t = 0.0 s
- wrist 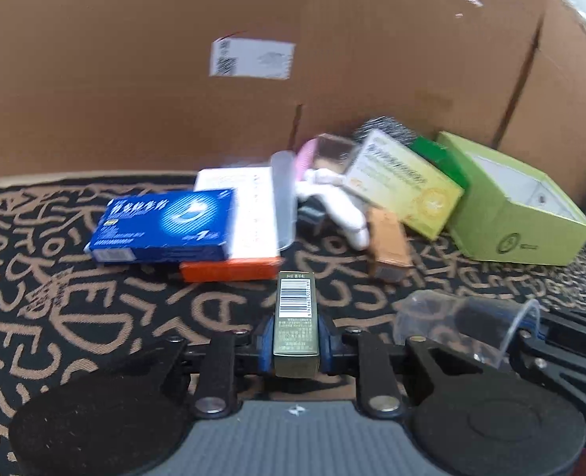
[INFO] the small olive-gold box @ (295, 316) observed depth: 0.13 metres
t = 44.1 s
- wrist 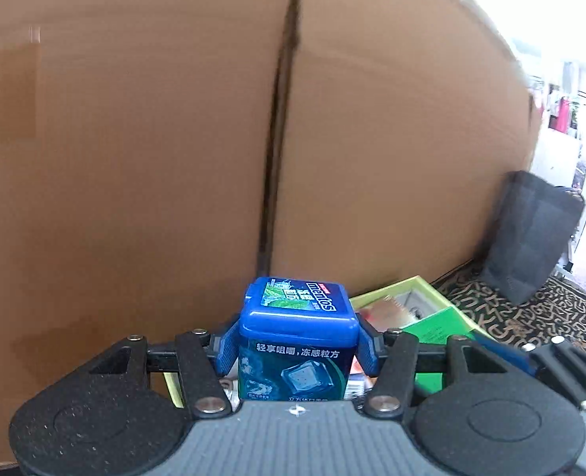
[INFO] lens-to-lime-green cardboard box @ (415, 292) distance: 0.30 metres
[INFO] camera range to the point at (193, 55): 0.14 metres
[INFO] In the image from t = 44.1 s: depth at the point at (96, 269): 0.15 metres
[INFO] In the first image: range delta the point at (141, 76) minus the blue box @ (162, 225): 0.04 metres
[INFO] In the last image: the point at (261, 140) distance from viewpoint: 0.19 metres
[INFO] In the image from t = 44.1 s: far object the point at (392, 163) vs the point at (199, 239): The point at (392, 163)
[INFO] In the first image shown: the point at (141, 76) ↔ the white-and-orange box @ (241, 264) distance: 0.22 metres
